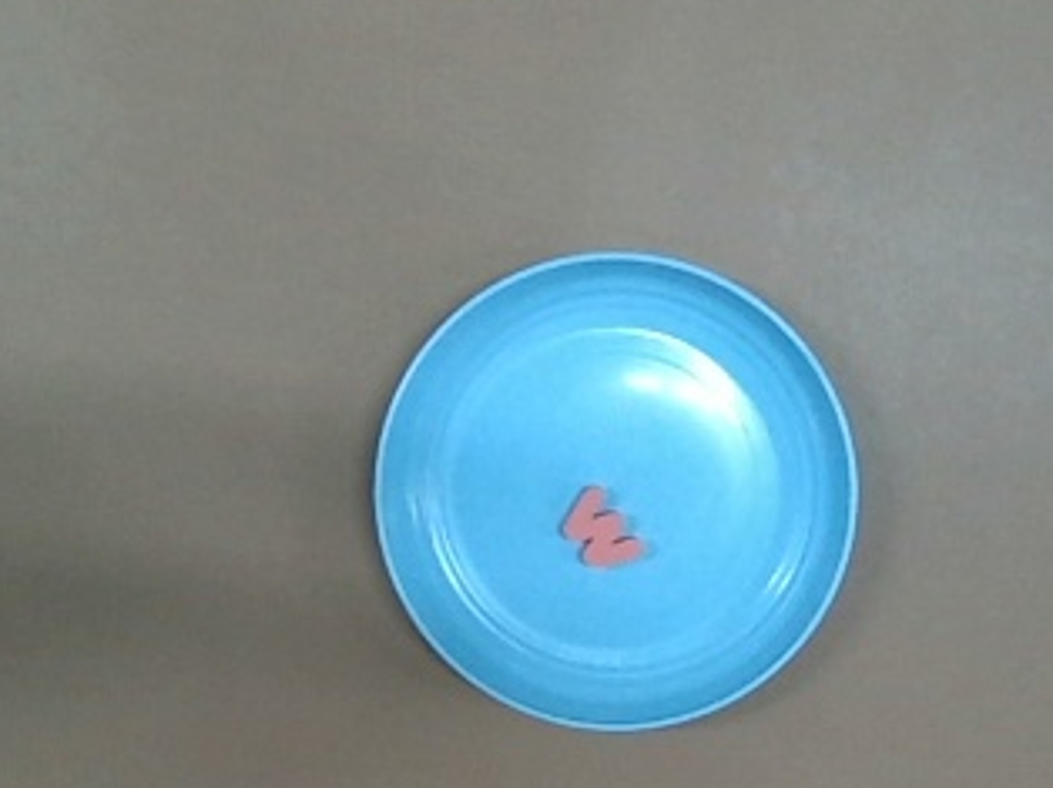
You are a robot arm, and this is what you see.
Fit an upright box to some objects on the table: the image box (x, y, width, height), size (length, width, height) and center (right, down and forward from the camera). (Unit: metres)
1. blue plate: [376, 255, 482, 476]; [0.193, 0.193, 0.019]; [0.038, 0.042, 0.544] m

